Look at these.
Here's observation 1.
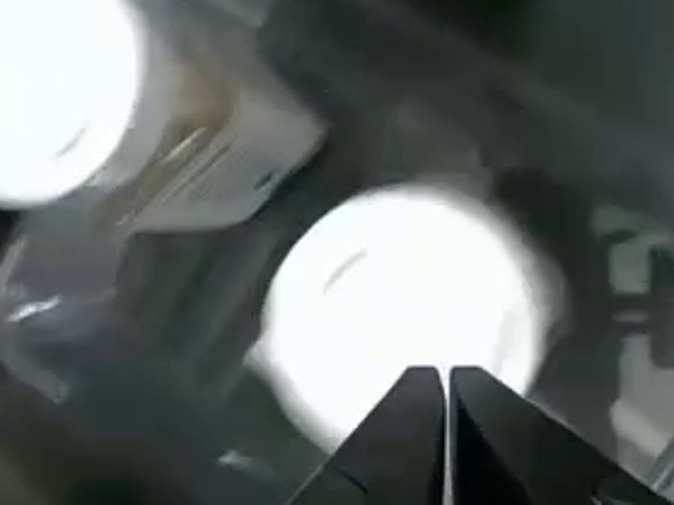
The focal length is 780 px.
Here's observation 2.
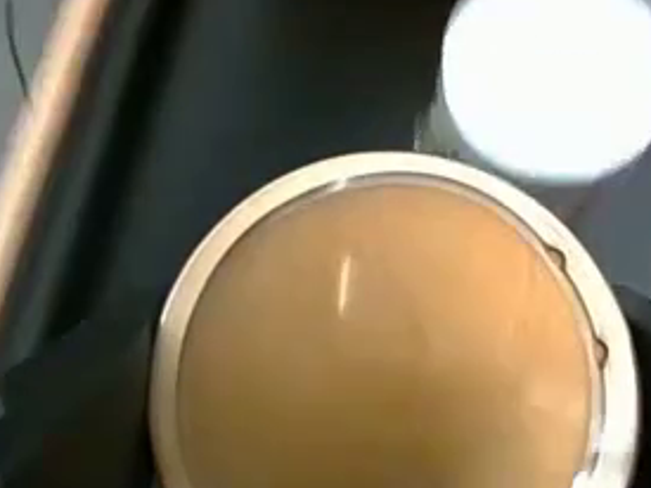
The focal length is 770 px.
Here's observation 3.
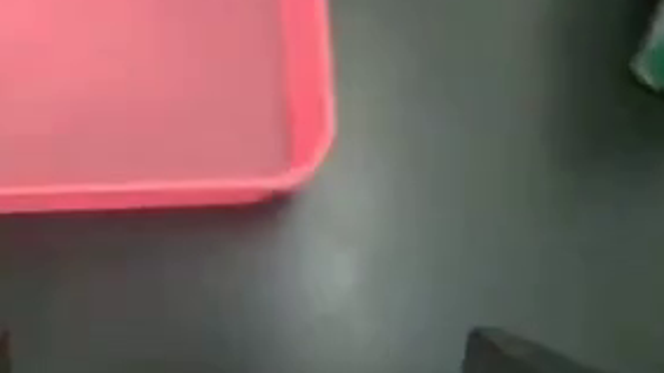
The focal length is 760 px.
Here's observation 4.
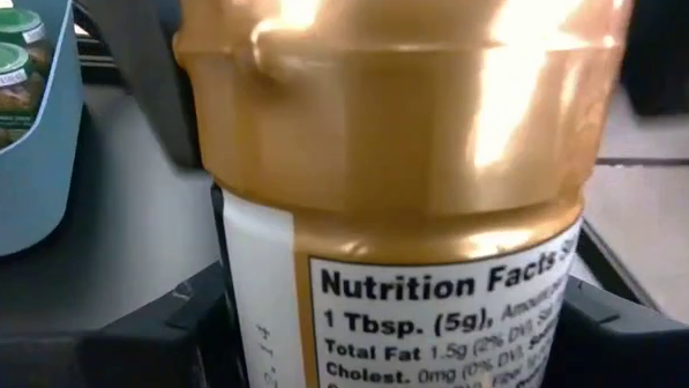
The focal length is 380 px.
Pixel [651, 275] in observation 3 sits 0.284 metres from the camera.
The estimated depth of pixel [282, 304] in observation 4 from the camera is 0.055 metres.
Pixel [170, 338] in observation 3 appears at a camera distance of 0.263 metres.
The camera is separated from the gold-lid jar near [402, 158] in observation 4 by 0.046 metres.
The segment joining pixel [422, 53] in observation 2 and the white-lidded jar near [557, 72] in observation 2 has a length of 0.129 metres.
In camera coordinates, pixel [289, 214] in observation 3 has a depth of 0.276 metres.
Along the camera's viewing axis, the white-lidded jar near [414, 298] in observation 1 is 0.125 metres out.
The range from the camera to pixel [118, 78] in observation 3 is 0.277 metres.
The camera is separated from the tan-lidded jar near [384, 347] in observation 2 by 0.092 metres.
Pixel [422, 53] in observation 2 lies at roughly 0.269 metres from the camera.
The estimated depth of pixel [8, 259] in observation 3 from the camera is 0.262 metres.
